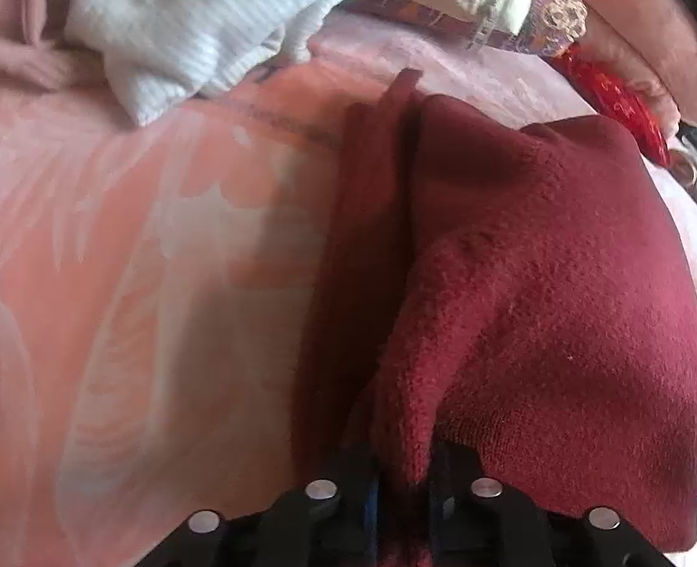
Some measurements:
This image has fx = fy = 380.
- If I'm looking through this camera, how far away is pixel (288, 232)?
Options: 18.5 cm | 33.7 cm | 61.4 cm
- 18.5 cm
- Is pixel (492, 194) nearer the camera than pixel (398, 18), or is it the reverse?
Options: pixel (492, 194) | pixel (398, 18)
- pixel (492, 194)
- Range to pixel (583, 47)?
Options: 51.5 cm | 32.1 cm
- 51.5 cm
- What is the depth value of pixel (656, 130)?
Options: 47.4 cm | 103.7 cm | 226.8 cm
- 47.4 cm
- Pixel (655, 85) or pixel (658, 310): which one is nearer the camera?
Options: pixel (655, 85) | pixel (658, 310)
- pixel (658, 310)
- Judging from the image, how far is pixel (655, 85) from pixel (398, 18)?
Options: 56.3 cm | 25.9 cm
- 56.3 cm
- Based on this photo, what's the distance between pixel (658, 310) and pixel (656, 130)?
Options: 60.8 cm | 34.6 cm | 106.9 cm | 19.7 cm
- 60.8 cm
